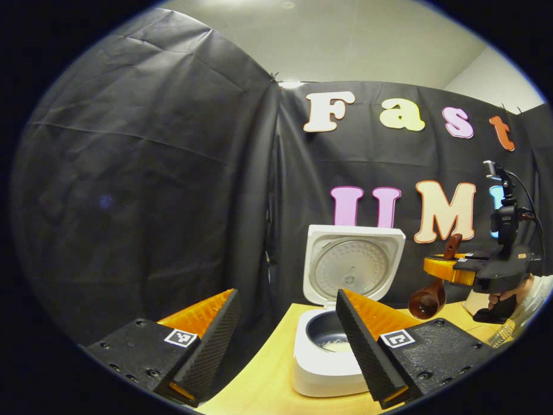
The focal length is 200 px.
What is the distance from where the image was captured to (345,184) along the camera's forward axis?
0.87 metres

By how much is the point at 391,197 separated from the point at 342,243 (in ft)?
1.73

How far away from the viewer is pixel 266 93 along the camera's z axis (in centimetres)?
92.6

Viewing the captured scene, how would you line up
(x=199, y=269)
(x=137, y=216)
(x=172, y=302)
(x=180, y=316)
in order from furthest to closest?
(x=199, y=269), (x=172, y=302), (x=137, y=216), (x=180, y=316)

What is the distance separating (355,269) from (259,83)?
1.07 m

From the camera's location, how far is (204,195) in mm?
589

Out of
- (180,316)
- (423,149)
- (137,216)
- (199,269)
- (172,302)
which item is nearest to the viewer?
(180,316)

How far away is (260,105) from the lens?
89.0 cm

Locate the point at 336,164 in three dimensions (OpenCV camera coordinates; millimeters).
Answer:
(297, -242, 892)

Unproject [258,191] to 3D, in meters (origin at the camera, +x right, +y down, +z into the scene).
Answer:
(-0.080, -0.079, 0.836)

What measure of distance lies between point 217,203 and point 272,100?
2.601 feet

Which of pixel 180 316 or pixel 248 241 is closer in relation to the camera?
pixel 180 316

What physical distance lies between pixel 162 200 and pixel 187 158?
0.16 m

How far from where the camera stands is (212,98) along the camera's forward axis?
1.824ft

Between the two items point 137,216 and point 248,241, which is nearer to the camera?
point 137,216

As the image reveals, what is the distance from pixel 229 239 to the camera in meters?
0.73

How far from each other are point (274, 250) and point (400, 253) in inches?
23.97

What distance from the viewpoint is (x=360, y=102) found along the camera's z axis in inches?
33.51

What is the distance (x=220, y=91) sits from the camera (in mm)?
587

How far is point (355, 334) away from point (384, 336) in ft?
0.09

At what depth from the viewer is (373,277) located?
40.2cm

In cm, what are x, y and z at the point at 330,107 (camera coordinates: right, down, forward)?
(29.6, -64.6, 92.1)

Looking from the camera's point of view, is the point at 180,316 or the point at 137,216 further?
the point at 137,216
